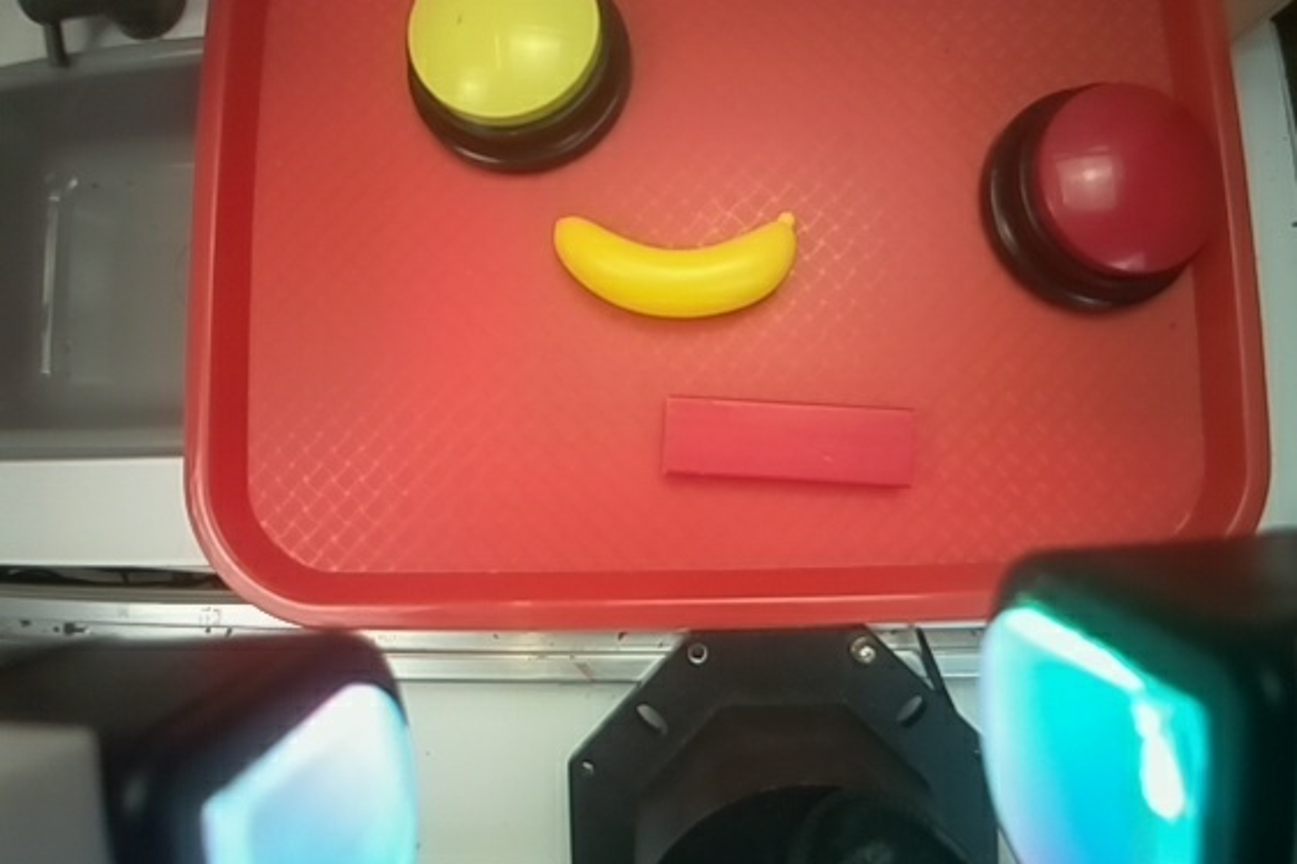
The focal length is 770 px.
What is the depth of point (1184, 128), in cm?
28.1
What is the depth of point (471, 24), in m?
0.27
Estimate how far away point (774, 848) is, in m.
0.20
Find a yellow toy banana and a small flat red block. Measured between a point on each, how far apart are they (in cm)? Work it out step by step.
Yellow toy banana: pixel (679, 267), depth ≈ 28.1 cm
Small flat red block: pixel (788, 445), depth ≈ 28.4 cm
Difference across the image ≈ 7.7 cm
Depth difference = 28.4 - 28.1 = 0.3 cm
Distance = √(difference across the image² + depth difference²) = √(7.7² + 0.3²) = 7.7 cm
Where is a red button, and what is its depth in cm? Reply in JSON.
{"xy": [1103, 193], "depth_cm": 27.3}
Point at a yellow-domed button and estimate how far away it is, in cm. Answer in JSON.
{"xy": [510, 45], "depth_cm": 27.4}
